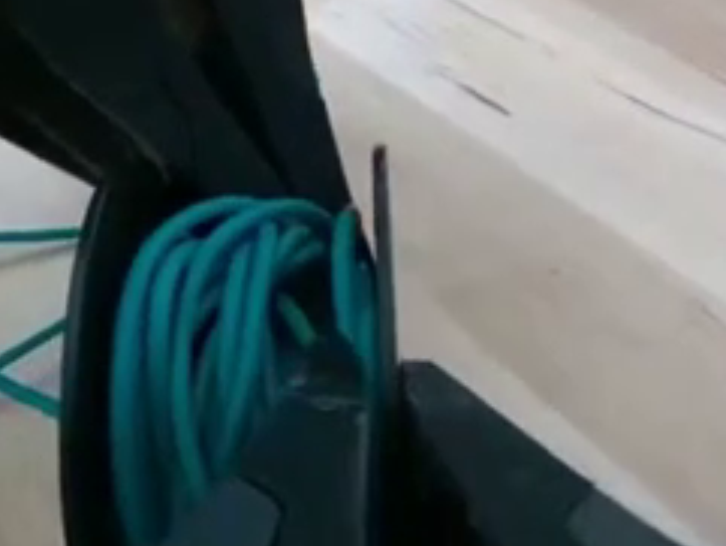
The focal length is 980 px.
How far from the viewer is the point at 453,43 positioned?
0.884ft

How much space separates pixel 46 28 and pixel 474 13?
17.5 centimetres

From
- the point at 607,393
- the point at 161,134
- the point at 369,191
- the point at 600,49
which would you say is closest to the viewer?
the point at 161,134

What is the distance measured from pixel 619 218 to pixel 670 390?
4.7 cm

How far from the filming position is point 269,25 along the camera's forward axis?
14.7 centimetres

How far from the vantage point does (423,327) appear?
0.185 metres

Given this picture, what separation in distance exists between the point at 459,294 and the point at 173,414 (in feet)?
0.293

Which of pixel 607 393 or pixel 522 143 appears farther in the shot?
pixel 522 143

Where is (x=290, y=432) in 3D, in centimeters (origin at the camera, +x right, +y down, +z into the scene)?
(-0.6, 1.3, 8.3)

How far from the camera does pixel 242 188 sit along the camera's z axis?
14.4cm

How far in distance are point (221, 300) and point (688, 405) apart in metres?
0.087

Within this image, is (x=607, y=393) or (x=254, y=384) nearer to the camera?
(x=254, y=384)

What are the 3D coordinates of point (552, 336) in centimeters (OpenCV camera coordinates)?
(3.4, 1.1, 18.2)

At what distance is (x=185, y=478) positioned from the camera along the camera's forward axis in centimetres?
11.2

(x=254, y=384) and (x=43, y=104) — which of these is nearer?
(x=254, y=384)

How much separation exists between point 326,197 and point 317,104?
1.5 cm

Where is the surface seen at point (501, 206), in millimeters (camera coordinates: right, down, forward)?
(29, -14, 212)

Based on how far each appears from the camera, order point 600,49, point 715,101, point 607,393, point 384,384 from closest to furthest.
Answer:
1. point 384,384
2. point 607,393
3. point 715,101
4. point 600,49

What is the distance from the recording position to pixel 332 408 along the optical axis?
8.9 cm

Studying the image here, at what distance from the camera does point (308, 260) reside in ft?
0.434

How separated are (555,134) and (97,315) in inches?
5.56

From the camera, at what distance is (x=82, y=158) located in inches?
6.04

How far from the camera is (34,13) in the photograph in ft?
0.426
